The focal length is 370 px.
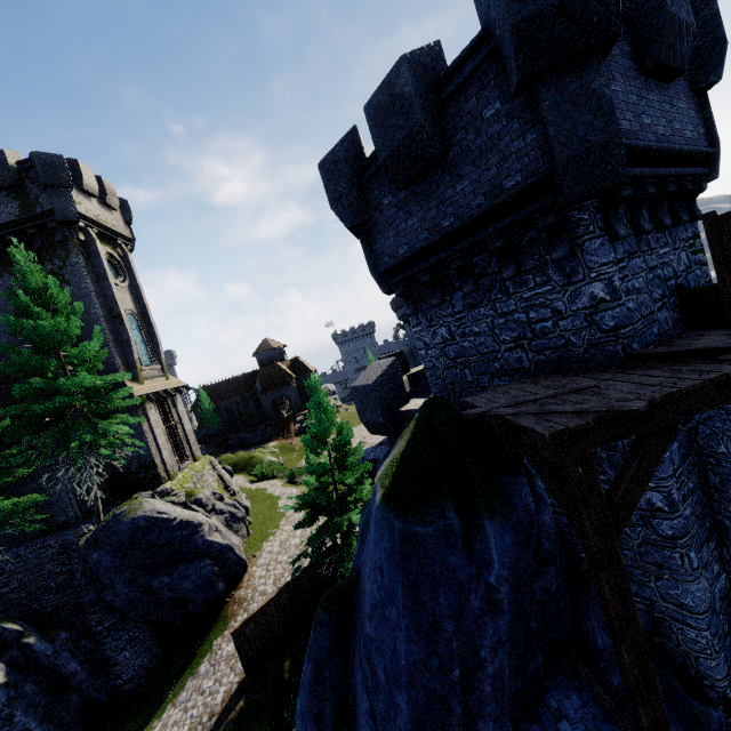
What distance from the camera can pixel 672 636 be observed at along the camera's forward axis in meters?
6.64

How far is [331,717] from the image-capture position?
29.6 ft

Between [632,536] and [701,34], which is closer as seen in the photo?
[632,536]

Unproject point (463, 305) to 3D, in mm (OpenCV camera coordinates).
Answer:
(2208, -1356, 8266)

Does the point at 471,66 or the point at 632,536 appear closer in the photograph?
the point at 471,66

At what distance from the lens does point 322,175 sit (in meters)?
9.24

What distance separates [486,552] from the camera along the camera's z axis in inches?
229

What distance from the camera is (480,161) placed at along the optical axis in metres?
6.43

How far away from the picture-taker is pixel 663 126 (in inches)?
254

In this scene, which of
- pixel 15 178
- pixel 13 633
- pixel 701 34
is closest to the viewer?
pixel 701 34

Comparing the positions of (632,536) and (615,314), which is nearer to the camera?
(615,314)

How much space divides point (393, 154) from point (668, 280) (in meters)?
5.88

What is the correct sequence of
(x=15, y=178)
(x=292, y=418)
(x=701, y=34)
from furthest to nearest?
(x=292, y=418)
(x=15, y=178)
(x=701, y=34)

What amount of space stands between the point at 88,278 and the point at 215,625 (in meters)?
20.5

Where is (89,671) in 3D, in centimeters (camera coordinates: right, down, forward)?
(-1284, 1422, 1702)

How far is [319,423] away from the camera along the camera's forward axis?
17.4 meters

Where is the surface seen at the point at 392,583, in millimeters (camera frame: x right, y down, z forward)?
(491, 3979, 6684)

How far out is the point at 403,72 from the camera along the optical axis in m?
6.55

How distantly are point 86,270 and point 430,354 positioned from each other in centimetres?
2253

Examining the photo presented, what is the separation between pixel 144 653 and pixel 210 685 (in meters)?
5.36

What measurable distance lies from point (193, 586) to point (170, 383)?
45.7ft

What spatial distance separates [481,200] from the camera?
6633 millimetres

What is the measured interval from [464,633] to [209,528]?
56.3 feet
